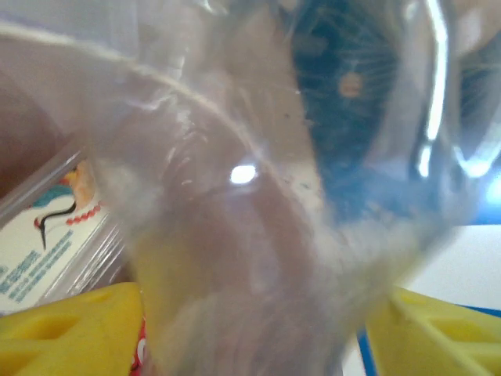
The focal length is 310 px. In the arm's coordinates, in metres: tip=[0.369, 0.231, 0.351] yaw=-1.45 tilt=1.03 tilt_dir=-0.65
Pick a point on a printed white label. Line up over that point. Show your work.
Printed white label: pixel (39, 246)
Spot straight below the gripper: (121, 278)
Offset right in the picture ~ -0.036 m
Offset up in the picture ~ 0.015 m
Picture right, in the arm's axes = (cos(yaw), sin(yaw)) = (cos(-1.45), sin(-1.45)) = (0.121, -0.993)
Picture up, in the arm's axes = (-sin(yaw), cos(yaw)) = (0.993, 0.121)
Move = offset right * picture right + offset up * picture up = -0.036 * (0.121, -0.993) + 0.015 * (0.993, 0.121) = (0.011, 0.038) m
Target = tip + move = (0.369, 0.231) + (0.011, 0.038) = (0.380, 0.269) m
Length of the move = sqrt(0.011**2 + 0.038**2) = 0.040 m
Already lined up (within 0.02 m)? 0.040 >= 0.02, so no
